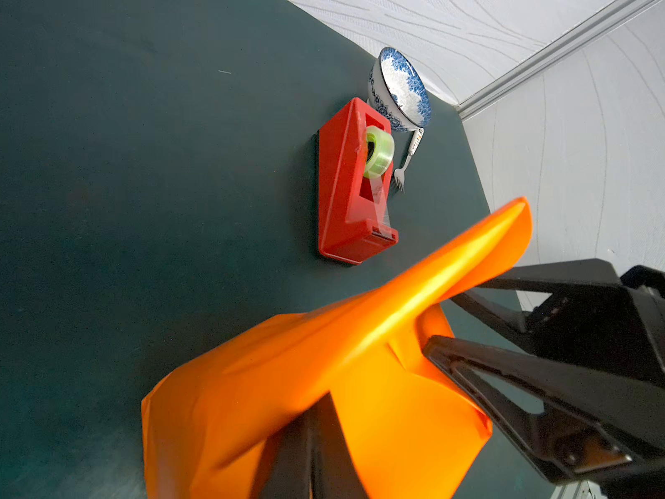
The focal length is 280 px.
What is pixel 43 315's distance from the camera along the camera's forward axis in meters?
0.15

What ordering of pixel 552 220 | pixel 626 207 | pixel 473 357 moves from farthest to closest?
1. pixel 552 220
2. pixel 626 207
3. pixel 473 357

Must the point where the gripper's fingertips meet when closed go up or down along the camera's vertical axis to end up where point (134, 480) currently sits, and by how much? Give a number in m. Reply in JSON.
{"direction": "down", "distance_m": 0.079}

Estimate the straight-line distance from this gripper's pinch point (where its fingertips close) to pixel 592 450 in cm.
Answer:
11.5

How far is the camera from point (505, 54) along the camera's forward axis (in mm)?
601

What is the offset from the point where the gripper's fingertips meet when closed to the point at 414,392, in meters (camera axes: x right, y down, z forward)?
(0.047, 0.017, 0.046)

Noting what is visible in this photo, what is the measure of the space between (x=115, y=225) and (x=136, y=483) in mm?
150

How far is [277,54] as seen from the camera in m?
0.33

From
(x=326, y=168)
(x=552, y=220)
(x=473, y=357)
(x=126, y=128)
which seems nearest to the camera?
(x=473, y=357)

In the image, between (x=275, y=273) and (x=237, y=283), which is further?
(x=275, y=273)

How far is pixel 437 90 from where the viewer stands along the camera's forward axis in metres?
0.66

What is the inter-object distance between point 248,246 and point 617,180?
0.69 meters

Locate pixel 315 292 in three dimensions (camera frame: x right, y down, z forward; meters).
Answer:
(-0.019, 0.040, 0.281)

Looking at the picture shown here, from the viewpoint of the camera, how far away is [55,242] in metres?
0.16

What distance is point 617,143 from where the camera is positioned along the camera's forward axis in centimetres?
55.8

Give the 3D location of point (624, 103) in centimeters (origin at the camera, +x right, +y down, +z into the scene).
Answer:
(53.5, -25.2, 55.2)

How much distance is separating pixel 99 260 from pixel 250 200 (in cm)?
12.4

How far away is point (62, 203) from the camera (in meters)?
0.16

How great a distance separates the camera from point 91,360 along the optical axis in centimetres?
15.7

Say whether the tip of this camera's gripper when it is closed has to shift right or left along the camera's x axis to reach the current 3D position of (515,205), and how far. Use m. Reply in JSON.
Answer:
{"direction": "right", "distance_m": 0.074}

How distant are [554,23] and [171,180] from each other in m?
0.74

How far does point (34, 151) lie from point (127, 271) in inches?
3.54

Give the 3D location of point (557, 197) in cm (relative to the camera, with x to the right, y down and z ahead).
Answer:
(46.1, -10.2, 61.5)

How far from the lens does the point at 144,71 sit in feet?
0.71

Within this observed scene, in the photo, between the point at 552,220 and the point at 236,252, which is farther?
the point at 552,220

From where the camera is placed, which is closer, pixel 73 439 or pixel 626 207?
pixel 73 439

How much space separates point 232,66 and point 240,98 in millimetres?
36
